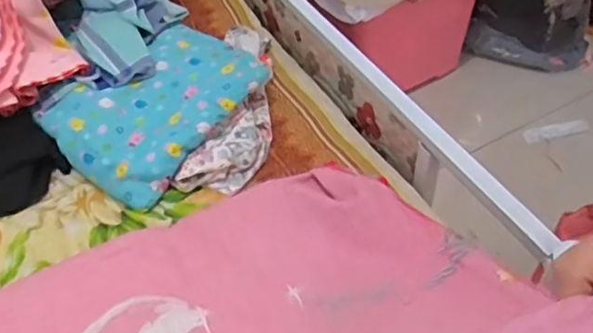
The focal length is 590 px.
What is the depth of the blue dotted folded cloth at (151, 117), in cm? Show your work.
Edges: (210, 35), (82, 176)
Actual span ~ 26.8 cm
Apparent span = sqrt((210 - 82)**2 + (176 - 35)**2) = 190 px
Distance = focal length * actual span / apparent span = 590 * 26.8 / 190 = 83.2 cm
